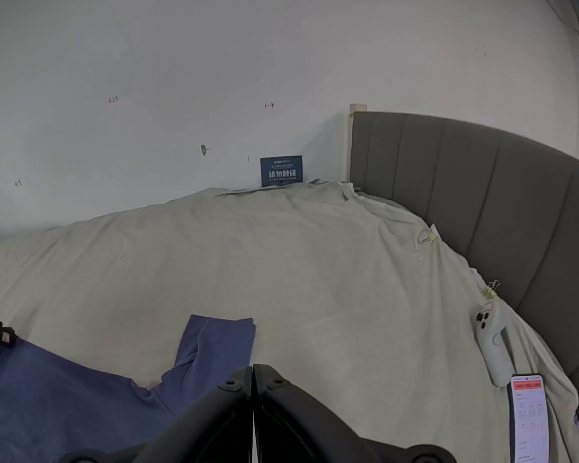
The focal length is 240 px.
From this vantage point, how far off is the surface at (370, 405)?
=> It's about 21.7 cm away.
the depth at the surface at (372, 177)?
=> 78.4 cm.
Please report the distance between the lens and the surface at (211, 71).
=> About 76.3 cm from the camera.
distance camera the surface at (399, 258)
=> About 45.2 cm.
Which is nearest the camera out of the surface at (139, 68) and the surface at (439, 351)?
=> the surface at (439, 351)
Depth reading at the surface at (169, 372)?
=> 23.8 cm from the camera.
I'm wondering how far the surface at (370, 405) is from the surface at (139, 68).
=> approx 114.9 cm
